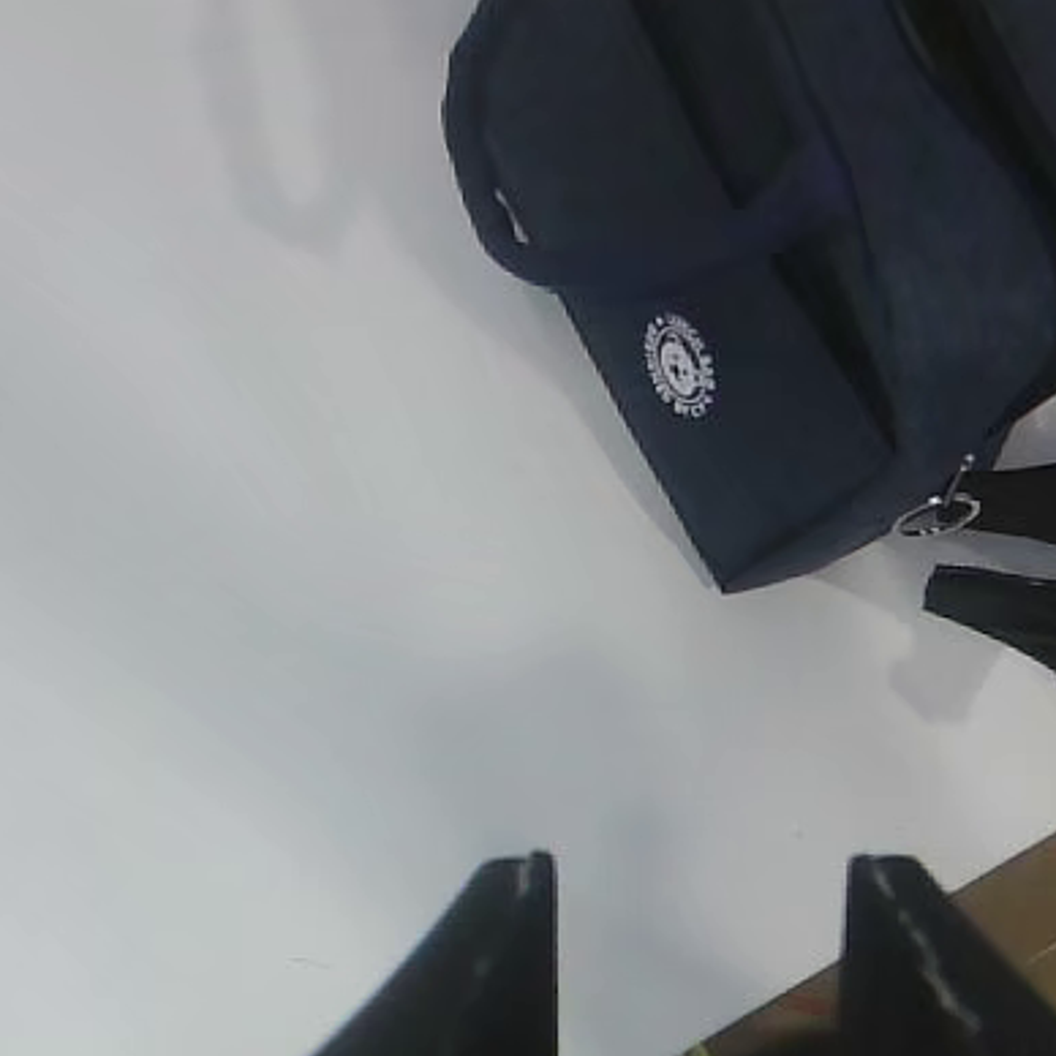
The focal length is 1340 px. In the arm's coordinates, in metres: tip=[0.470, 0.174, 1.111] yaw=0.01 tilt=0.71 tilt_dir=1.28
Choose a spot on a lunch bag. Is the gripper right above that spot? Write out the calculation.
Lunch bag: pixel (842, 235)
Where the gripper would land: (427, 1010)
Gap right in the image ~ 0.072 m
Gap up in the image ~ 0.176 m
Image right, in the arm's axes = (cos(yaw), sin(yaw)) = (cos(0.01), sin(0.01)) = (1.000, 0.010)
Image up, in the arm's axes = (-sin(yaw), cos(yaw)) = (-0.010, 1.000)
Move = gap right * image right + gap up * image up = 0.072 * (1.000, 0.010) + 0.176 * (-0.010, 1.000) = (0.070, 0.177) m
Goal = tip + move = (0.470, 0.174) + (0.070, 0.177) = (0.540, 0.351) m
Length of the move = sqrt(0.070**2 + 0.177**2) = 0.190 m
Lined up (within 0.02 m)? 0.190 >= 0.02, so no
